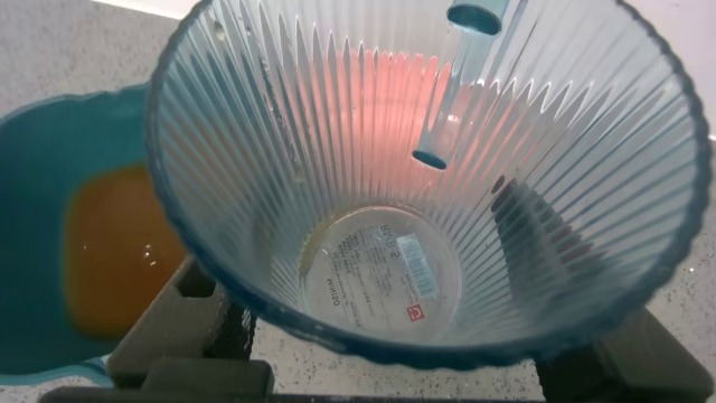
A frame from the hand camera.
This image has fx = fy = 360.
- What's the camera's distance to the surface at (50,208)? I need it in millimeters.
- Approximately 296 millimeters
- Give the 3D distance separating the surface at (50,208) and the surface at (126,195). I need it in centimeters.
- Approximately 5.5 centimeters
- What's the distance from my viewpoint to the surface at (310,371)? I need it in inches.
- Approximately 11.4 inches
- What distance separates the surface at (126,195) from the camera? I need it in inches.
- Approximately 12.9 inches
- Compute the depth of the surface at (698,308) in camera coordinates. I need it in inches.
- Approximately 13.2 inches
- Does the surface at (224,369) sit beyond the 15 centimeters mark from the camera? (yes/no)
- No
